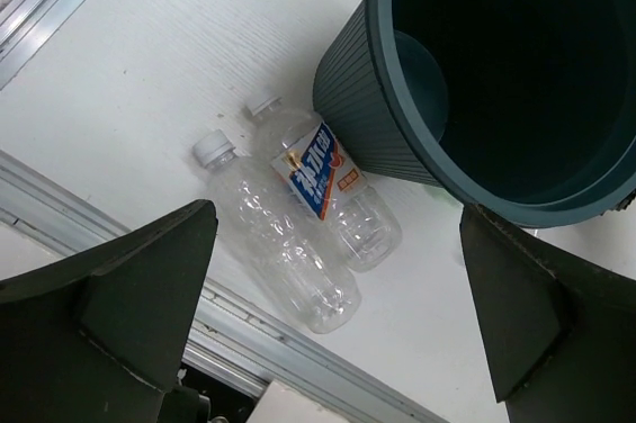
**Question:** gripper pushed 0.3 m where it points... still short of the labelled larger bottle @ (327, 182)? Return a boolean.
**Answer:** False

**Question:** Left or right of the claw is the labelled larger bottle @ (327, 182)? Use a full sentence.
**Answer:** The labelled larger bottle @ (327, 182) is positioned to the gripper's left.

